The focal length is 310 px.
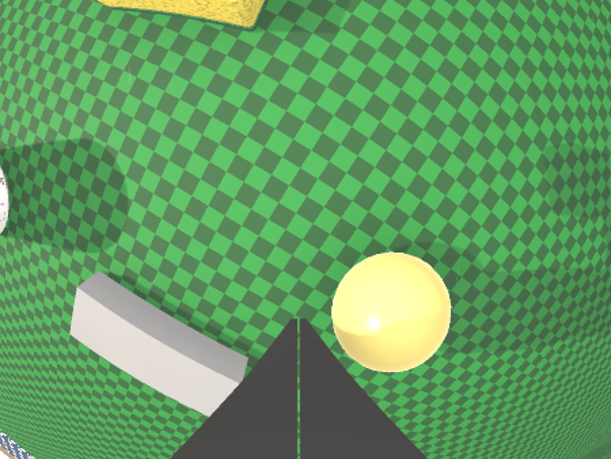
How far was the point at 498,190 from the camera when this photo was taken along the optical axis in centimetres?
15.0

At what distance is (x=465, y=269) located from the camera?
0.16 metres

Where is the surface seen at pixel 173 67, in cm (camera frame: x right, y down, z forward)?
(-6.6, -8.3, 13.2)

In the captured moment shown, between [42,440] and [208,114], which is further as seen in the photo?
[42,440]

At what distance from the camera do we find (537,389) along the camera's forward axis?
0.20 meters

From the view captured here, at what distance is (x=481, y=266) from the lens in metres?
0.16

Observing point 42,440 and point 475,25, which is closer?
point 475,25

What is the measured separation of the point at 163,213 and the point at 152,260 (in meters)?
0.03

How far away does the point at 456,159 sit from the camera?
14.6cm

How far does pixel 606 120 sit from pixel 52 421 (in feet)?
1.95

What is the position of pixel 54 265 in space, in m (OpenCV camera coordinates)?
(-0.174, 0.023, 0.164)

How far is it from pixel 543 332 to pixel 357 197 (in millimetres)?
185

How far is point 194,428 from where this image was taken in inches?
8.05

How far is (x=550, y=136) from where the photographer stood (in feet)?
0.46

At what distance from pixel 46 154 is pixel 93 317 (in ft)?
0.35

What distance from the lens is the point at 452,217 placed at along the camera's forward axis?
0.15 meters

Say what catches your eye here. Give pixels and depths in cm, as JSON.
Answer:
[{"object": "block", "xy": [154, 345], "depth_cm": 15.0}, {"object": "ball", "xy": [391, 313], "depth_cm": 11.2}]

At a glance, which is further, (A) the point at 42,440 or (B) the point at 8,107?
(A) the point at 42,440
